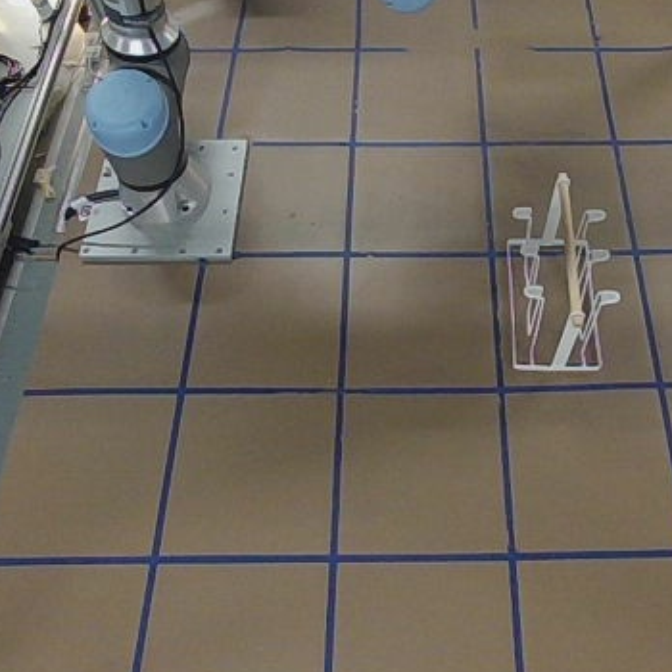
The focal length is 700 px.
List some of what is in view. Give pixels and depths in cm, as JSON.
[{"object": "white wire cup rack", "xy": [555, 302], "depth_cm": 113.2}]
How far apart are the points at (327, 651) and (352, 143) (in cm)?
83.7
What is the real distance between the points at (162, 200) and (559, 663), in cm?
89.0
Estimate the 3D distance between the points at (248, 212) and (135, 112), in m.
0.263
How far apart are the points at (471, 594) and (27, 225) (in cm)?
186.9
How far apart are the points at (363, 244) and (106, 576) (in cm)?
61.5
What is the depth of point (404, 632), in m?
0.904
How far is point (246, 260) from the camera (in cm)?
118.1
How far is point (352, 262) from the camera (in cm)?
117.4
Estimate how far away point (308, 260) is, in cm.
118.1
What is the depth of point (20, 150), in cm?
215.1
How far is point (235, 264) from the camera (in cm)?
117.8
